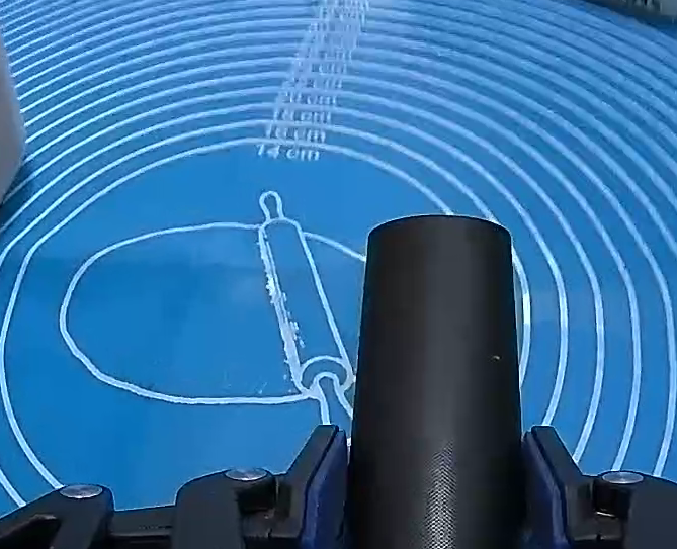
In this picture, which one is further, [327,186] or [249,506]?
[327,186]

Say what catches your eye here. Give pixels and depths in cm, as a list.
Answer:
- black cylinder [436, 423]: 12.4 cm

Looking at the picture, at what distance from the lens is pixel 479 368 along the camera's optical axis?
0.430 ft

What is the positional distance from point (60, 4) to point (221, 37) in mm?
99

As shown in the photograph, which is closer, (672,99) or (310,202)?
(310,202)

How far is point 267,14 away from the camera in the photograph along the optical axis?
1.007 feet

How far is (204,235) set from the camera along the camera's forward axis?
22.3 centimetres

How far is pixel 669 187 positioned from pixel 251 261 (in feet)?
0.434

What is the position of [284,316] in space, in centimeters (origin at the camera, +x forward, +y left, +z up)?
(20.1, 1.4, -1.1)

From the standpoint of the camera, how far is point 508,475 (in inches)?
4.78

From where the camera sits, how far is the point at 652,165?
9.12 inches

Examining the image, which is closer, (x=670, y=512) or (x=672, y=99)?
(x=670, y=512)

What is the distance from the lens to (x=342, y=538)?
0.401ft

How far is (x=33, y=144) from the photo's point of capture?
26.0cm

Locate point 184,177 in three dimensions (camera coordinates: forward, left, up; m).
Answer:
(0.241, 0.050, 0.031)

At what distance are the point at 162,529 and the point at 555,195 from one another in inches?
6.73

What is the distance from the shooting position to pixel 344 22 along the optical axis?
299 millimetres
